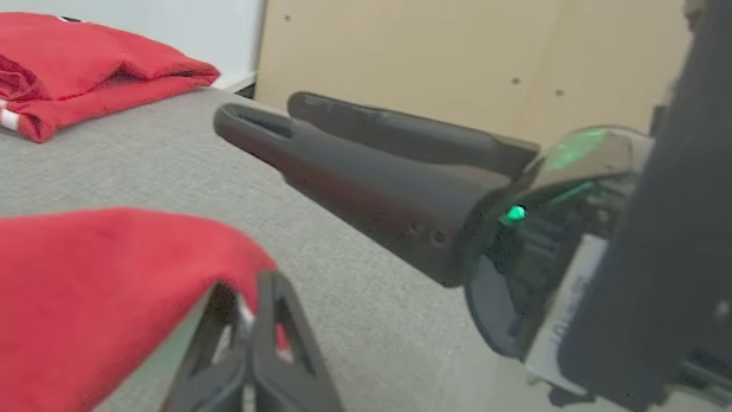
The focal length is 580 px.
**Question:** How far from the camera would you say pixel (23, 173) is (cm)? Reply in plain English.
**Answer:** Depth: 28.4 centimetres.

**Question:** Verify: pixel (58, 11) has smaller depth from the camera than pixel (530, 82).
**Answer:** Yes

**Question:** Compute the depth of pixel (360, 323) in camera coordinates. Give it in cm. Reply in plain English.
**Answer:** 27.8 centimetres.

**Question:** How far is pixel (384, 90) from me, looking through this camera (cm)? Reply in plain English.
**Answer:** 144.8 centimetres, roughly.

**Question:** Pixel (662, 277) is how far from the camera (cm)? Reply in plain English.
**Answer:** Estimated at 11.1 centimetres.

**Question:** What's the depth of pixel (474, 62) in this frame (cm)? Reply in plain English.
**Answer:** I'd estimate 137.2 centimetres.

